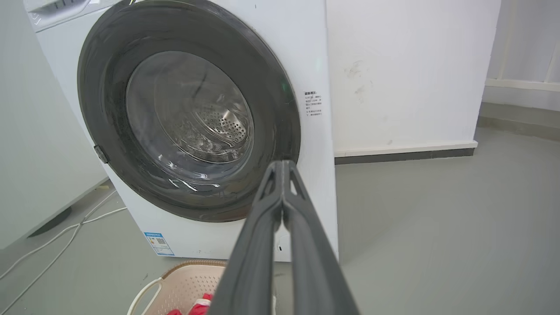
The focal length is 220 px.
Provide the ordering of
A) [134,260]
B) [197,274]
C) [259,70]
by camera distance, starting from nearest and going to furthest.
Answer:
[259,70]
[197,274]
[134,260]

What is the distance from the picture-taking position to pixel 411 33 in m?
0.813

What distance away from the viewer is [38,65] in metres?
0.950

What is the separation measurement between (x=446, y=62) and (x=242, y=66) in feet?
2.950

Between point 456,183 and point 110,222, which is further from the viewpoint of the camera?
point 110,222

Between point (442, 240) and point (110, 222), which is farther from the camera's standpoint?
point (110, 222)

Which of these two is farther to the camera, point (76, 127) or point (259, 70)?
point (76, 127)

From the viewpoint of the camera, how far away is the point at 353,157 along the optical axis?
109.5 centimetres

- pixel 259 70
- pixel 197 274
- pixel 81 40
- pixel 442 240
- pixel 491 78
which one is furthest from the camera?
pixel 491 78

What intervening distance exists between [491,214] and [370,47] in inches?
29.05

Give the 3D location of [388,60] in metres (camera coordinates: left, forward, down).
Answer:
(-0.454, 0.872, -0.388)

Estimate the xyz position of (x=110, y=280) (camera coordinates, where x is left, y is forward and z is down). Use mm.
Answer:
(576, 725, 432)

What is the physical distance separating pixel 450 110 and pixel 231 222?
1.010 meters

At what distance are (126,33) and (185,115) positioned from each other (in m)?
0.195

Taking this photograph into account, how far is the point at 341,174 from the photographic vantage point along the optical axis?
1.043 metres

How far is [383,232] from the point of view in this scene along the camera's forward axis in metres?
0.717

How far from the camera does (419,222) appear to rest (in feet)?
2.368

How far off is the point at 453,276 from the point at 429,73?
74.6cm

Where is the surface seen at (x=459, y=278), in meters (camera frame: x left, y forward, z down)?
(-0.480, 0.545, 0.322)

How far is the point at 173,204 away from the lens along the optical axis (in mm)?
559

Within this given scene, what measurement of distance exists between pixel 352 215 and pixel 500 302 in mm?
436

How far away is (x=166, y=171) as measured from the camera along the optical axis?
0.560m

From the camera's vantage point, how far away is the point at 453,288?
1.729 ft
